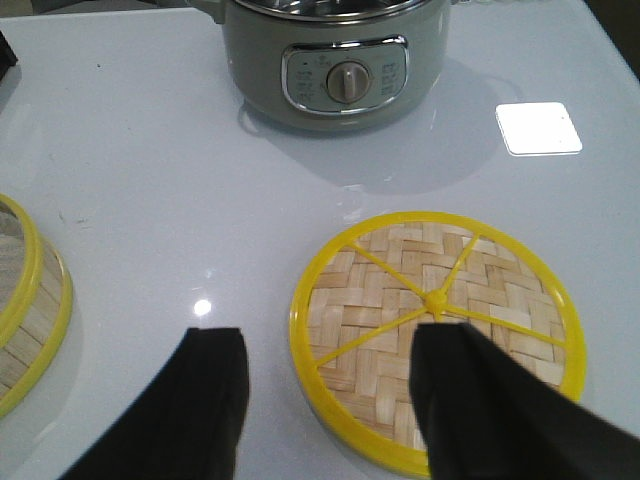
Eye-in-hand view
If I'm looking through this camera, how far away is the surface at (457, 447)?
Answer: 7.6 centimetres
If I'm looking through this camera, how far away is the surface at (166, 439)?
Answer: 7.2 centimetres
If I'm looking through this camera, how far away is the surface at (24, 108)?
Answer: 59.1 centimetres
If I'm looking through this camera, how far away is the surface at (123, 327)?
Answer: 40.7 centimetres
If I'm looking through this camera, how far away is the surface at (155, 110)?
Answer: 58.0 centimetres
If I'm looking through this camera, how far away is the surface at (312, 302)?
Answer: 39.1 centimetres
